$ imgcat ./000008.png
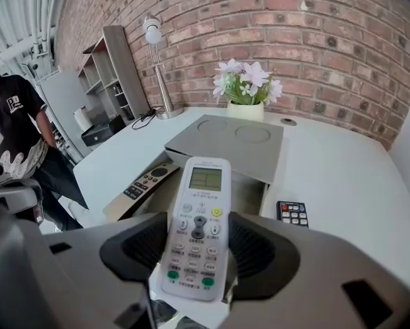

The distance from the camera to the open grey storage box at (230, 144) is 242 millimeters.
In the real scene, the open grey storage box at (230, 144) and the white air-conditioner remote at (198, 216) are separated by 178 millimeters, point to point.
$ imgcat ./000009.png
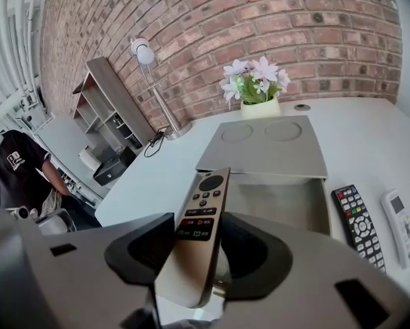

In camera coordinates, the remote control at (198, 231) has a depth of 97 millimeters.
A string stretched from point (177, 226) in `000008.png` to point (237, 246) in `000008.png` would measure 51 millimeters.
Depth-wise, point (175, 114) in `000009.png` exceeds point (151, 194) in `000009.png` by 286 millimeters.
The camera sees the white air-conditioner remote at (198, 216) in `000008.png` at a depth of 96 millimeters.
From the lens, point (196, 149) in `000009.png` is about 399 millimeters away.
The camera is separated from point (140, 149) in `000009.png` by 677 millimeters.
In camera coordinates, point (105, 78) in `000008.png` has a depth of 545 millimeters.
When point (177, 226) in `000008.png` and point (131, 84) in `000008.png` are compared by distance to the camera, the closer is point (177, 226) in `000008.png`.
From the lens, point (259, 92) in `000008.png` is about 287 millimeters away.
